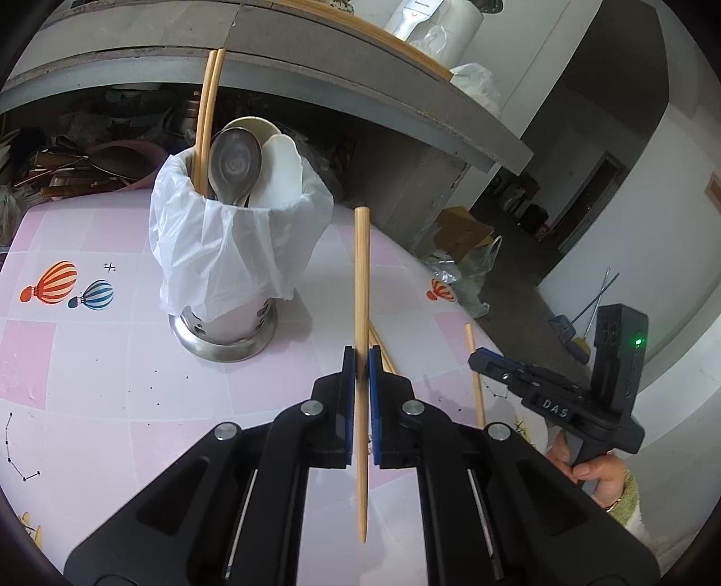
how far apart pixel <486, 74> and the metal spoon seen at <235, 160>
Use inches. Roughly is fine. Approximately 21 inches.
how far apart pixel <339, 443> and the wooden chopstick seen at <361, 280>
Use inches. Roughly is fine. Approximately 3 inches.
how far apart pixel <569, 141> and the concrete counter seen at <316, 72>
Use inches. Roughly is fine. Approximately 193 inches.
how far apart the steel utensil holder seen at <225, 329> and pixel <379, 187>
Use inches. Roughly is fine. Approximately 19 inches.
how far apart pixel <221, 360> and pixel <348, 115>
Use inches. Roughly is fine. Approximately 28 inches.
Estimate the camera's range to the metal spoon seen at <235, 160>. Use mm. It's about 177 millimeters away.
